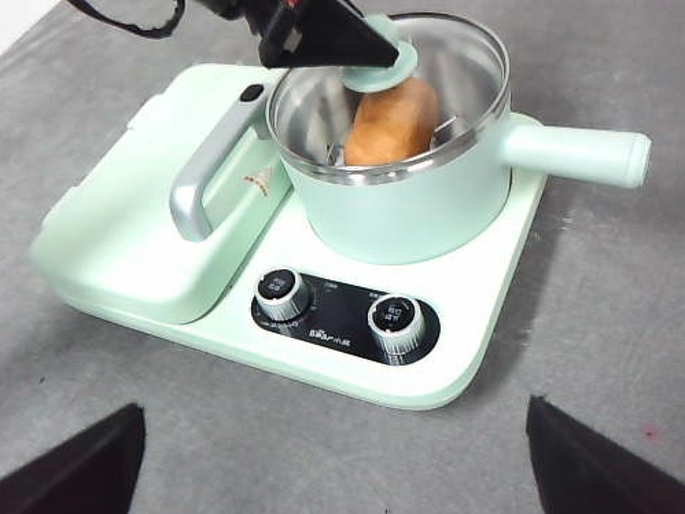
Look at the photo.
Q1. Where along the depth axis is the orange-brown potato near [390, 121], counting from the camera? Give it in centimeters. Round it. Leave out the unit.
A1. 40

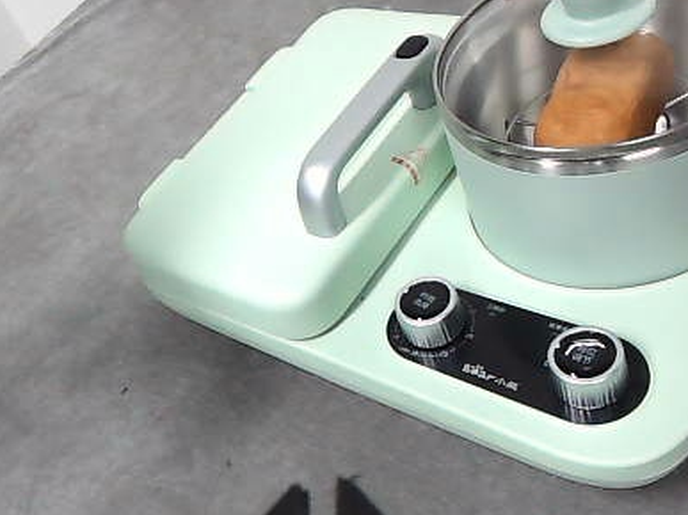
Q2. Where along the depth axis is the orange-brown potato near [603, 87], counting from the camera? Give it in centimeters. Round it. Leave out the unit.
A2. 38

